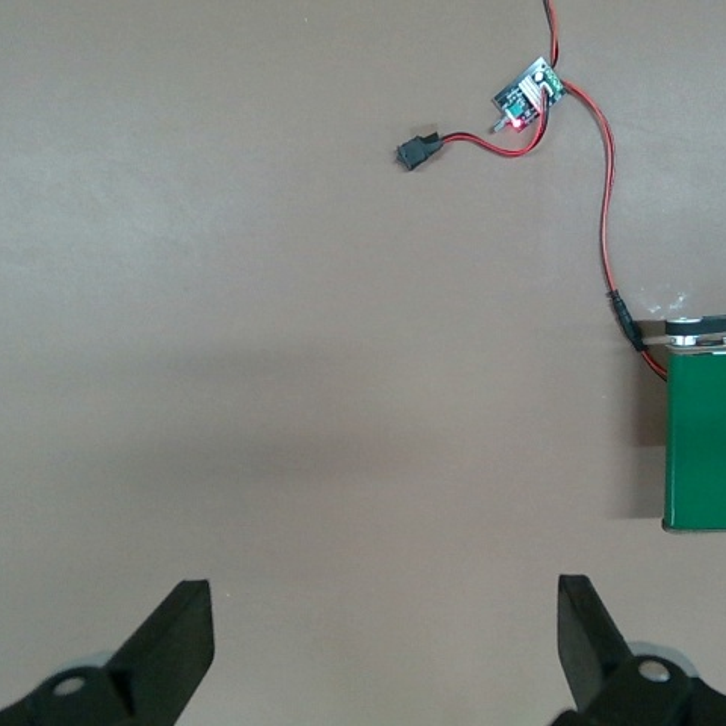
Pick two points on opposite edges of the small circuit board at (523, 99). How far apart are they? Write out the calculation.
Real size ≈ 6.2 cm
Edges: (494, 125), (555, 73)
Apparent size = √((555 - 494)² + (125 - 73)²) = 80 px
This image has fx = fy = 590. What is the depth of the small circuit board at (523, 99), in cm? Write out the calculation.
Depth = focal length · real size / apparent size = 590 · 6.2 / 80 = 45.7 cm
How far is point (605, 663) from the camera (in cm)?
11.3
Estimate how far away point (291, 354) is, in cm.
54.4
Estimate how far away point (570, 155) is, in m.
0.496
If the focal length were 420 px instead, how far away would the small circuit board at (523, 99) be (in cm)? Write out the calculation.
Depth = focal length · real size / apparent size = 420 · 6.2 / 80 = 32.5 cm
